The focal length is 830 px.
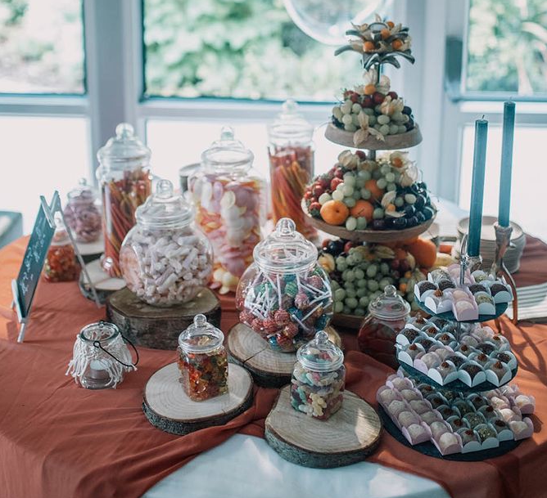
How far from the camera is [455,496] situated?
1.45 metres

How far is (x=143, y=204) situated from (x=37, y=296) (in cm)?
41

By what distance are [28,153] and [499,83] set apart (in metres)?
2.50

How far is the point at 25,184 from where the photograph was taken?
4698mm

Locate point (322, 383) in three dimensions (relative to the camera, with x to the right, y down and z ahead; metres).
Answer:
(0.09, 0.26, 1.58)

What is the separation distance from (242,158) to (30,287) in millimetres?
652

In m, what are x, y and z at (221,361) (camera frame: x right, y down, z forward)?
(-0.10, 0.23, 1.67)

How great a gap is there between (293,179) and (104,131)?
77.0 inches

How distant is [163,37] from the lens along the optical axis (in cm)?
469

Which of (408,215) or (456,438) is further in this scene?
(408,215)

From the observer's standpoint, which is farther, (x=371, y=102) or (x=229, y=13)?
(x=229, y=13)

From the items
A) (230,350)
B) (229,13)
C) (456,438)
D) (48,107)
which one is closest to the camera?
(456,438)

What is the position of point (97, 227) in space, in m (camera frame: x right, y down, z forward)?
(-0.54, -0.06, 2.54)

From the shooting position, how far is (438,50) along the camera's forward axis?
3.95 meters

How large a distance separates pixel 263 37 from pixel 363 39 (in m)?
3.06

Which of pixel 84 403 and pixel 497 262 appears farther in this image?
pixel 497 262

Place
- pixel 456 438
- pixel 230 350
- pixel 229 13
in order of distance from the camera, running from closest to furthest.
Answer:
pixel 456 438 → pixel 230 350 → pixel 229 13

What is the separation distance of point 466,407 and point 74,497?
29.8 inches

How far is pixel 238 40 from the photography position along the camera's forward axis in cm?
513

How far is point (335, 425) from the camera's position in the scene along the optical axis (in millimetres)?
1593

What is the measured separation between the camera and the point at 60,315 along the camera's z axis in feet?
7.02

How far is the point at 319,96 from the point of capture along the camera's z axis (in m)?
4.70

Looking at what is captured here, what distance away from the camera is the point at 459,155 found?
4131mm
